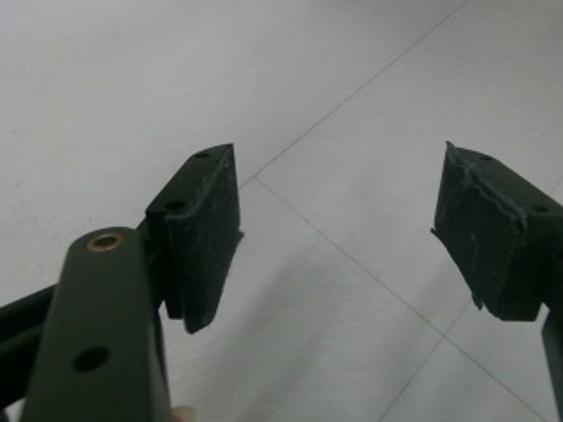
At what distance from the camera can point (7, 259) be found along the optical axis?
0.151m

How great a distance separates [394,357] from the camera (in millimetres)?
120

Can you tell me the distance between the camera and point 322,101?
17.6 centimetres

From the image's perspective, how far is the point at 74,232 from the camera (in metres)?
0.154

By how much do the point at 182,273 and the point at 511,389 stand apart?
0.105 m

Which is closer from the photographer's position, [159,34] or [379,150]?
[379,150]

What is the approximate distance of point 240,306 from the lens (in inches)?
5.24

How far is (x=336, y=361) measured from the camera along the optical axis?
121 mm

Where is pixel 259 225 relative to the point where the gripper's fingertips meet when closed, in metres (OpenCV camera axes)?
(-0.022, 0.010, 0.041)

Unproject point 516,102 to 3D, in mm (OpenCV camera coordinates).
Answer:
(107, -50, 165)

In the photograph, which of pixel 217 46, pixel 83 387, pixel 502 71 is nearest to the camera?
pixel 83 387

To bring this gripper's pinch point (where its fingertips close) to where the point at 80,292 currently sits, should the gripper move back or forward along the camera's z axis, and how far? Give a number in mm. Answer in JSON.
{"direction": "back", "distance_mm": 40}

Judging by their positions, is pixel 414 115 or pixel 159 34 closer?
pixel 414 115

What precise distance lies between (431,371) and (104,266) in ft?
0.327

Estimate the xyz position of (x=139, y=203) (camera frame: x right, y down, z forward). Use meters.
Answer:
(-0.056, -0.003, 0.158)

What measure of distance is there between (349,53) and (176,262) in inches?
5.98

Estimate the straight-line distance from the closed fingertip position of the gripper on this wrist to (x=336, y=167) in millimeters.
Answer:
53

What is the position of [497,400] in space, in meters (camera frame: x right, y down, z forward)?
(0.066, 0.058, 0.111)

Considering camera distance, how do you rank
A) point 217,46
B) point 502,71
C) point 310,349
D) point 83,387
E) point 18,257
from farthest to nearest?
point 217,46
point 502,71
point 18,257
point 310,349
point 83,387

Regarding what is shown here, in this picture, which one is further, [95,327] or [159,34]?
[159,34]

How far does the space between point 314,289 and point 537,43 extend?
0.559 feet

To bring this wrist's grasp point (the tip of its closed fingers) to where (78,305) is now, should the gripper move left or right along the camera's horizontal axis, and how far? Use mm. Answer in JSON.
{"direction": "left", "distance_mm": 46}

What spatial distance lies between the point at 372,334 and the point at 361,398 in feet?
0.064

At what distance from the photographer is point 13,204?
0.163 m

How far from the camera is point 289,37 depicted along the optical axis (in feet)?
0.657

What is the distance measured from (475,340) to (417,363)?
0.021 meters

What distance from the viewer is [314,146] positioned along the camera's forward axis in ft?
0.538
